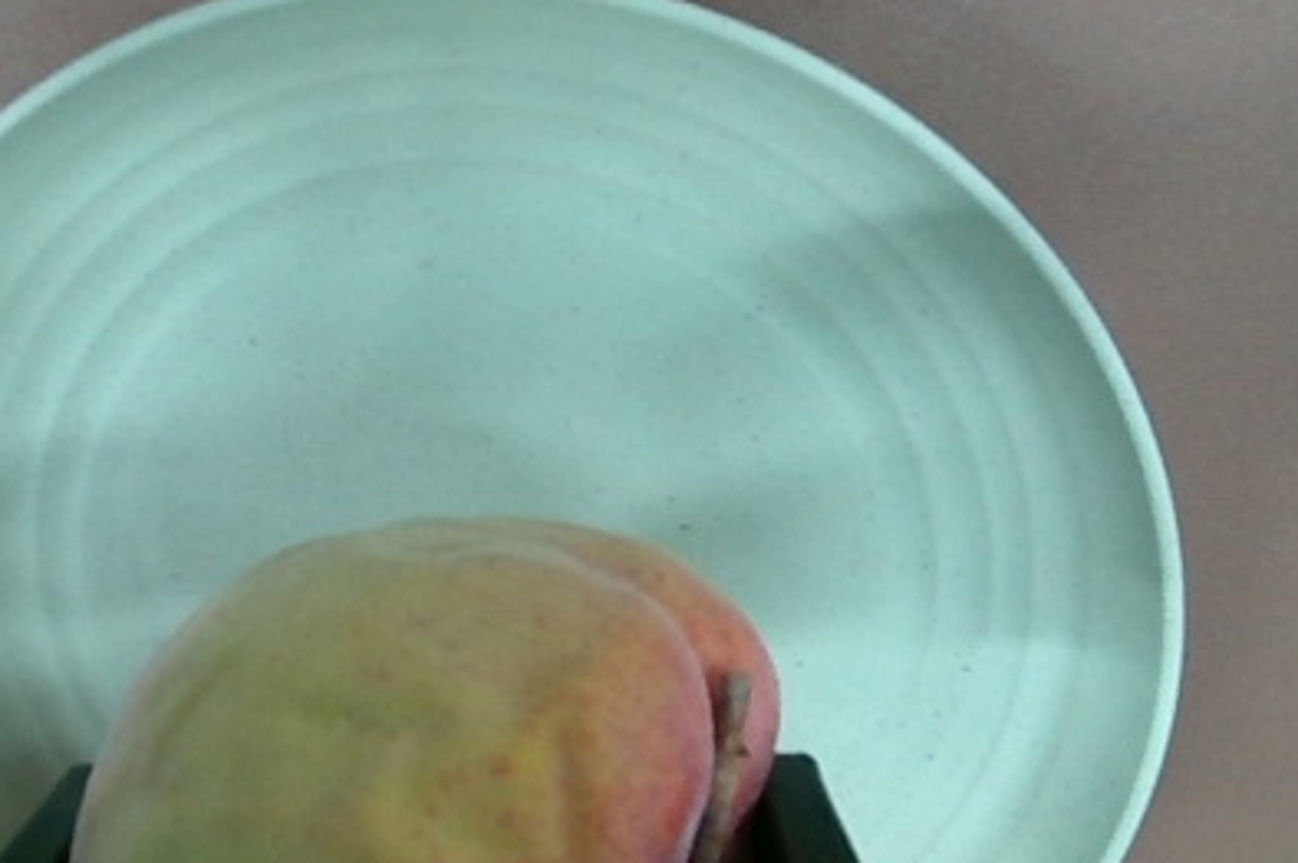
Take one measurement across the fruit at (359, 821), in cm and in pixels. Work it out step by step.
Real size ≈ 6.6 cm
Endpoints: (80, 821), (739, 821)
Size in the image = 739 - 80 = 659 px
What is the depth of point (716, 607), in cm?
14.9
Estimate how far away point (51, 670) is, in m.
0.23
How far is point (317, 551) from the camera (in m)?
0.15
